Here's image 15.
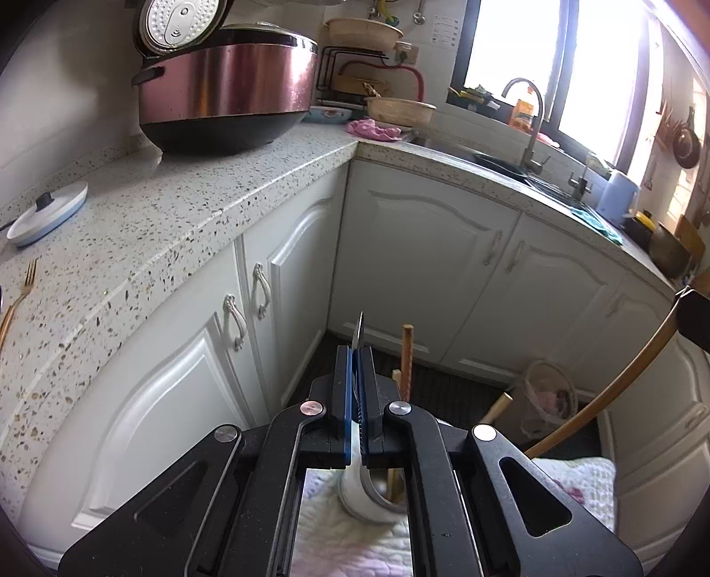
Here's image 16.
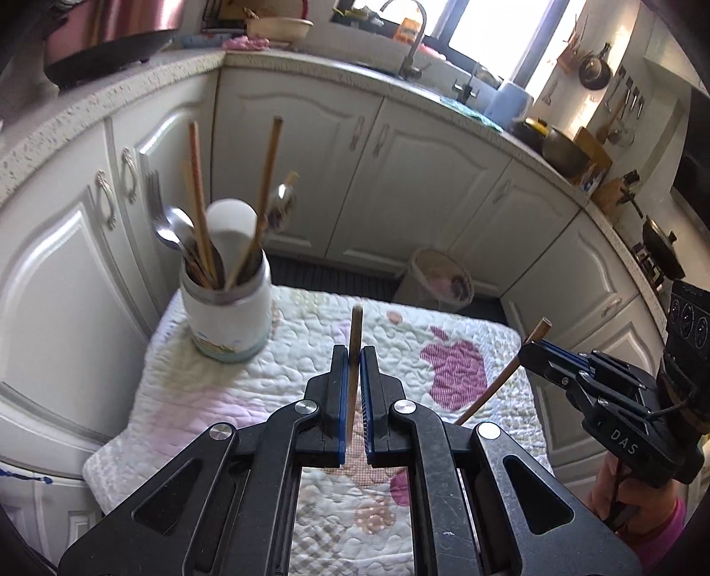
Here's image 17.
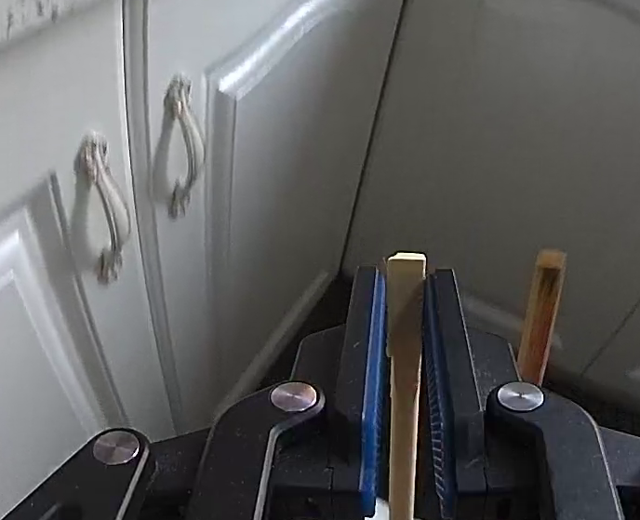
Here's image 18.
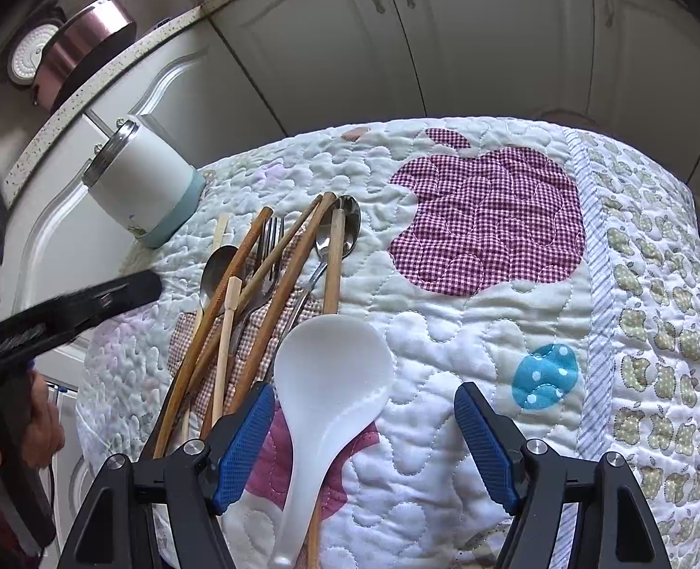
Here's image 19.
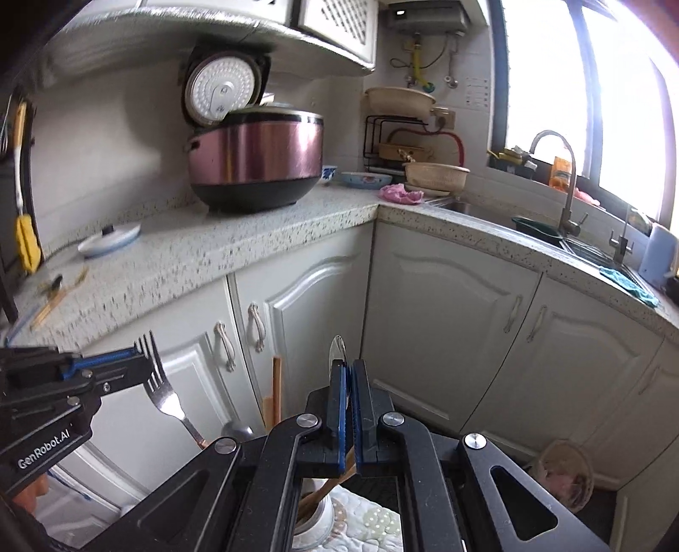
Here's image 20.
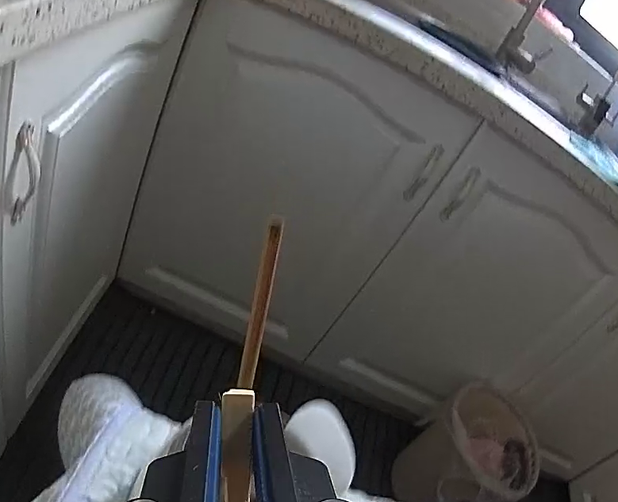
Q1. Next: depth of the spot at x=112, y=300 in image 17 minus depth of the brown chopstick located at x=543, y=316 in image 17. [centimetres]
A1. 22.4

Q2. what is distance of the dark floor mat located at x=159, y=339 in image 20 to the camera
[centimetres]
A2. 99.1

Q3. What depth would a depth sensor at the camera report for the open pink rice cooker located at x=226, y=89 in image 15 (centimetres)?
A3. 26.9

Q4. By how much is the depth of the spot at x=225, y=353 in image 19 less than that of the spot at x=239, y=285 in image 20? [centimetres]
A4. 55.2

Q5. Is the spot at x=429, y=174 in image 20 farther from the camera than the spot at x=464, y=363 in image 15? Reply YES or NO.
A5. NO

